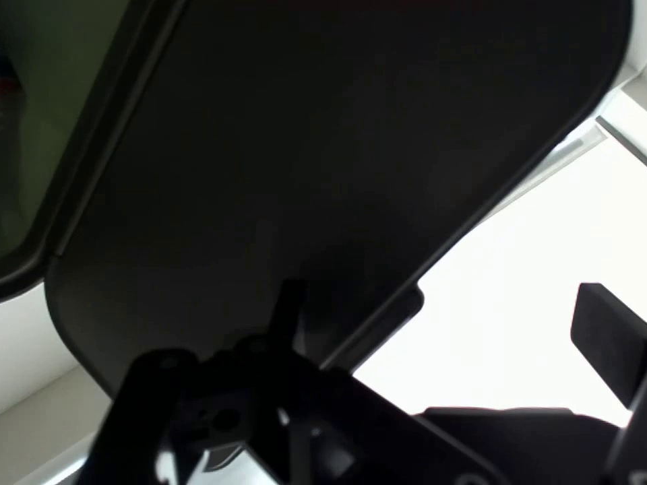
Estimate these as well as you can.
**Between the spot at pixel (56,276) and the spot at pixel (380,123), what's closest to the camera?**
the spot at pixel (380,123)

**The spot at pixel (313,31) and the spot at pixel (81,24): which one is nearer to the camera?**
the spot at pixel (313,31)

**Which one is closer up, the spot at pixel (14,277) or the spot at pixel (292,439)?**
the spot at pixel (292,439)

**Give the depth of the spot at pixel (15,192) relative to the camera.**
approx. 21.7 cm

